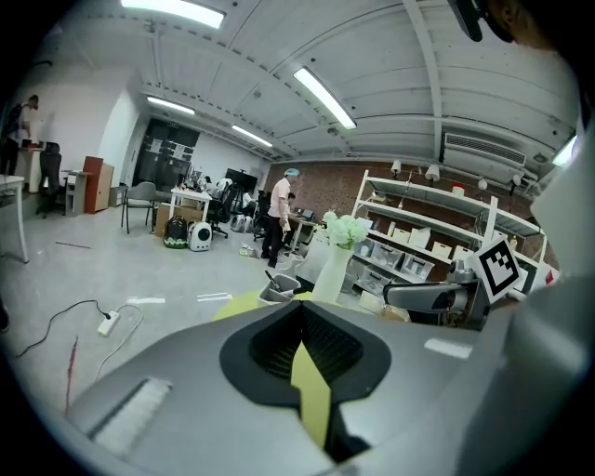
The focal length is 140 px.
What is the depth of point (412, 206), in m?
2.083
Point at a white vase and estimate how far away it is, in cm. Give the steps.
Pixel: (327, 288)
Endpoints: (321, 271), (343, 278)
Size in the image = sqrt((343 - 321)**2 + (278 - 271)**2) = 23 px
Actual size ~ 7.7 cm
Depth = focal length * actual size / size in the image = 140 * 7.7 / 23 = 46.9 cm
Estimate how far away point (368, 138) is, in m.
2.408
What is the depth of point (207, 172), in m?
4.077
